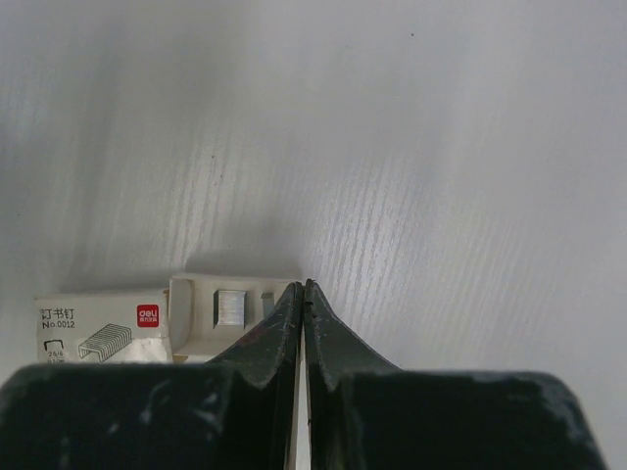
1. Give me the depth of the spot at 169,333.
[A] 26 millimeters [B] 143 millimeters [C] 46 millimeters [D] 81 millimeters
[B] 143 millimeters
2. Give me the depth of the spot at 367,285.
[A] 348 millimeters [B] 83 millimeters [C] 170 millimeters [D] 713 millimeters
[C] 170 millimeters
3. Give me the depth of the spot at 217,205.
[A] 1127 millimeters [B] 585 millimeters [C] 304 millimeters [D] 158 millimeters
[D] 158 millimeters
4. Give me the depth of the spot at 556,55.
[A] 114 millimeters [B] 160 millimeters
[B] 160 millimeters
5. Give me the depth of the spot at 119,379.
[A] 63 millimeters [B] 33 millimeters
[B] 33 millimeters
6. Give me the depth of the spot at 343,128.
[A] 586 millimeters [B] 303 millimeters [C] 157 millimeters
[C] 157 millimeters
